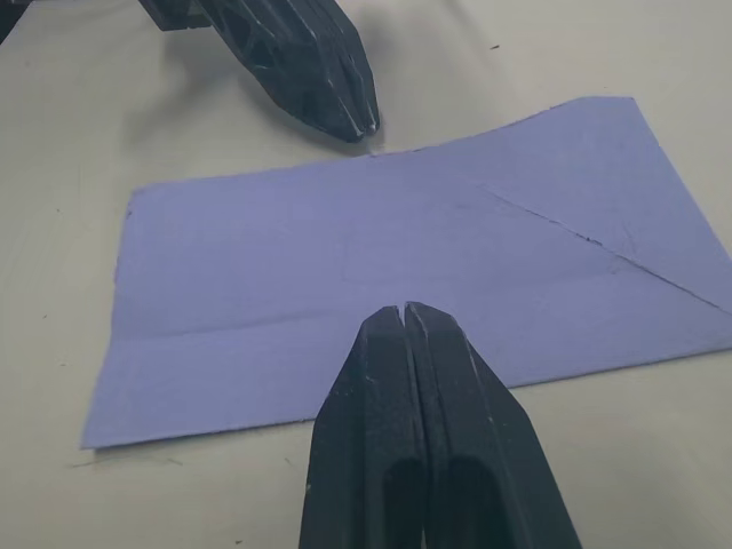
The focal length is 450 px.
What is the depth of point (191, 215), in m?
0.135
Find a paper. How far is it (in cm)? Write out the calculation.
Pixel: (553, 229)
Opposite edges: (112, 319), (701, 215)
Apparent span = sqrt((701 - 112)^2 + (319 - 215)^2) = 598 px
True span ≈ 15.7 cm
Distance = focal length * true span / apparent span = 450 * 15.7 / 598 = 11.8 cm
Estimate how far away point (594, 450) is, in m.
0.090
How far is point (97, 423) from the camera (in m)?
0.102
